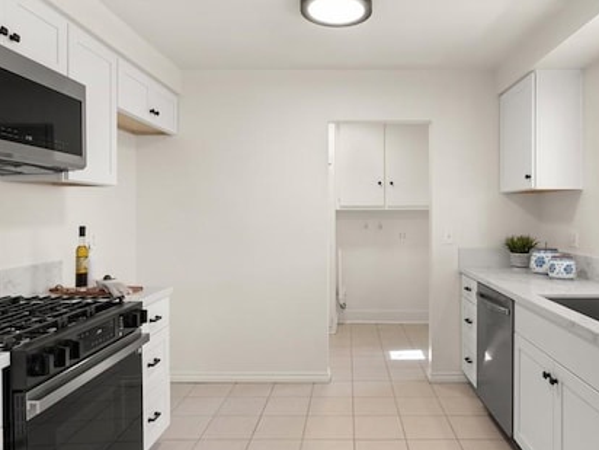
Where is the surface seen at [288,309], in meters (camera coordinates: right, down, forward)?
(-0.07, 0.67, 3.57)

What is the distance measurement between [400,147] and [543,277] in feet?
8.24

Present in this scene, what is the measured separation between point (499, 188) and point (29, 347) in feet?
10.3

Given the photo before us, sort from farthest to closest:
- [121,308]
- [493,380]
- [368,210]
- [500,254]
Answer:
[368,210], [500,254], [493,380], [121,308]

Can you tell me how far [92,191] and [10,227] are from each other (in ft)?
2.63

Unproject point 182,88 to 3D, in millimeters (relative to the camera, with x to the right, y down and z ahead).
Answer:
(-912, -1090, 3610)

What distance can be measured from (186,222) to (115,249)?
0.55 meters

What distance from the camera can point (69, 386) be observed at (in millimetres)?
1603

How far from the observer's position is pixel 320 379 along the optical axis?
3.53 metres

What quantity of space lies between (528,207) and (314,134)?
5.91 ft

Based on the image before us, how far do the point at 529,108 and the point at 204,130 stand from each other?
2.43m

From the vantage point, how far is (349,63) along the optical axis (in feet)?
10.8

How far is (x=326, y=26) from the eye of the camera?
2617 mm

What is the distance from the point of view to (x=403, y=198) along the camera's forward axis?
4.88 m

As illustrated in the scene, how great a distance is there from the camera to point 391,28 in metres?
2.60

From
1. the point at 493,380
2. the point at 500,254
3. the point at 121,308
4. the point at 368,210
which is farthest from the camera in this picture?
the point at 368,210

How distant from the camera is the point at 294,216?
139 inches

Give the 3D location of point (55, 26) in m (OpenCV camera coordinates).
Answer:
(-1.07, -0.88, 2.08)

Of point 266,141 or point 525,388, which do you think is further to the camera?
point 266,141

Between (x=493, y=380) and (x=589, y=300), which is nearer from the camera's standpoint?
(x=589, y=300)

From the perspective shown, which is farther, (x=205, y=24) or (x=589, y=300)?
(x=205, y=24)

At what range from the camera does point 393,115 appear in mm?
3425

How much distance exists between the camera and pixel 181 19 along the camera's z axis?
2.64 meters
